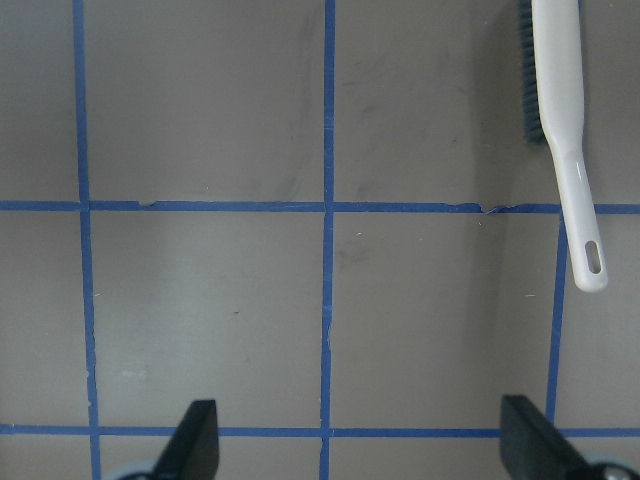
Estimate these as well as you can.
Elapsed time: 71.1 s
How should I move, left or right, to get my gripper in line with the brush seen at <559, 120>? Answer in JSON. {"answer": "right"}
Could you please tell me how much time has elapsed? The elapsed time is 71.1 s.
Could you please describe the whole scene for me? The camera looks down on a grey surface divided into a grid by blue lines. A white-handled brush with dark bristles lies at the upper right. Two dark gripper fingers are visible along the bottom edge.
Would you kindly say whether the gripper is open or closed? It is open.
How far forward of the tool tip is the brush seen at <559, 120>, along the tool axis? Answer in mm. Answer in JSON. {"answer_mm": 257}
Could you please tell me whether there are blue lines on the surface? Yes, blue lines cross the surface.
